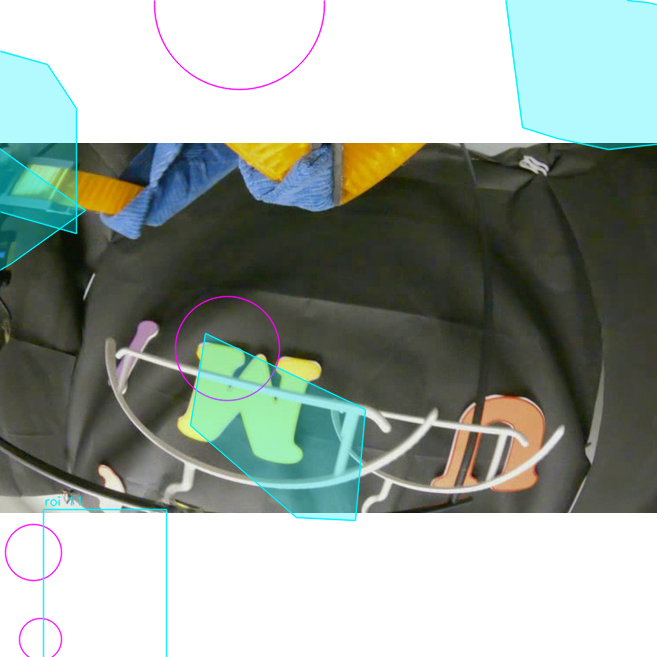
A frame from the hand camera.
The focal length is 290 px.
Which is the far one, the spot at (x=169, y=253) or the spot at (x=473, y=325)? The spot at (x=169, y=253).
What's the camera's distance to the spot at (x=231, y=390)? Around 64.2 centimetres.
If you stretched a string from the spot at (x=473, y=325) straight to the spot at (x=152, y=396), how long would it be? Around 87.3 centimetres.
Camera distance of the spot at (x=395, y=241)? Around 70.7 centimetres.
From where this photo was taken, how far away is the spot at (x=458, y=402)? Around 58.1 centimetres.
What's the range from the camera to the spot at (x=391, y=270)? Around 68.3 centimetres.
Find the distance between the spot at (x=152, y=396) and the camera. Around 64.1 centimetres.
